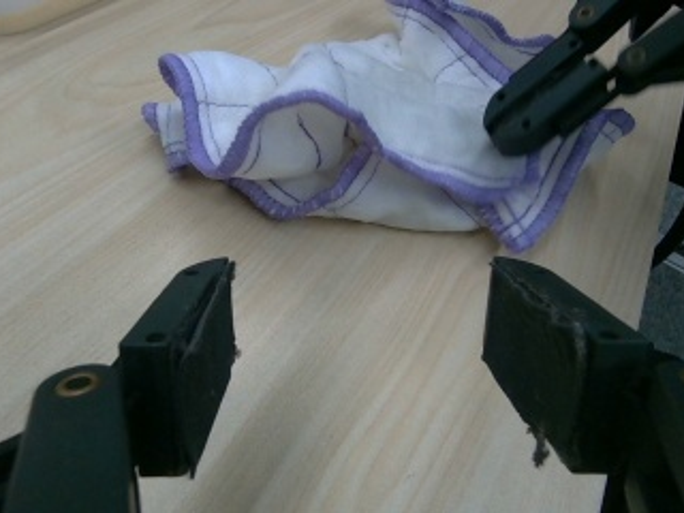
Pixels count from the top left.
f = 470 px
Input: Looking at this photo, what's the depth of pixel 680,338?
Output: The distance from the camera to pixel 680,338 comes out to 42.8 inches.
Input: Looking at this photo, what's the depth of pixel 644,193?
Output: The distance from the camera to pixel 644,193 comes out to 10.1 inches.
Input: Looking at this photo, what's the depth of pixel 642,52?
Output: The distance from the camera to pixel 642,52 comes out to 5.9 inches.
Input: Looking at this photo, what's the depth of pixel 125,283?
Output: The distance from the camera to pixel 125,283 comes out to 6.1 inches.
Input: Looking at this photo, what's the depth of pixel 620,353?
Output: The distance from the camera to pixel 620,353 comes out to 2.7 inches.
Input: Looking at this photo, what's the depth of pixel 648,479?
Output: The distance from the camera to pixel 648,479 comes out to 2.5 inches.
